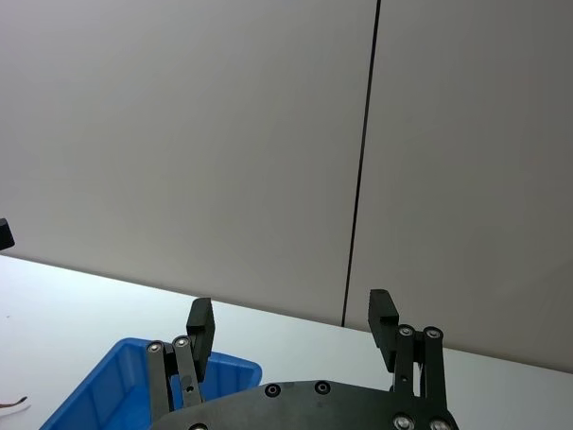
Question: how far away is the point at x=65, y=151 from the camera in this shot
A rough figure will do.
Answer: ~60cm

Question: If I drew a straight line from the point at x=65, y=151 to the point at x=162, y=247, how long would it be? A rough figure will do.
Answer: ~22cm

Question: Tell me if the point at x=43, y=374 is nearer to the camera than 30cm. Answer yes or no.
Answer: no

